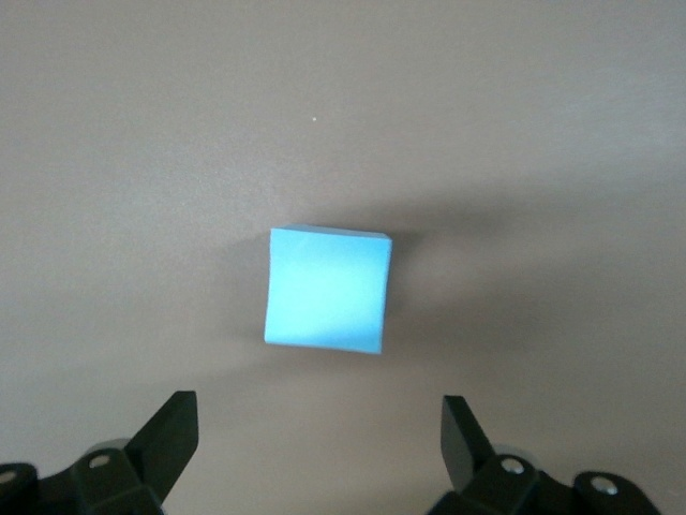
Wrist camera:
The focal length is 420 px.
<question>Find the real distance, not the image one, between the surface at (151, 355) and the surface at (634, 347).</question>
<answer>Straight-line distance, the surface at (151, 355) to the surface at (634, 347): 32.0 centimetres.</answer>
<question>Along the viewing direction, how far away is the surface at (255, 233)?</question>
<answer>From the lens, the surface at (255, 233) is about 26.8 centimetres away.</answer>
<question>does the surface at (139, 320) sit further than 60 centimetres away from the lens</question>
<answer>No</answer>
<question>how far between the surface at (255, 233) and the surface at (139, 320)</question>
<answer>From the surface at (255, 233) to the surface at (139, 320) it is 9.8 centimetres.</answer>
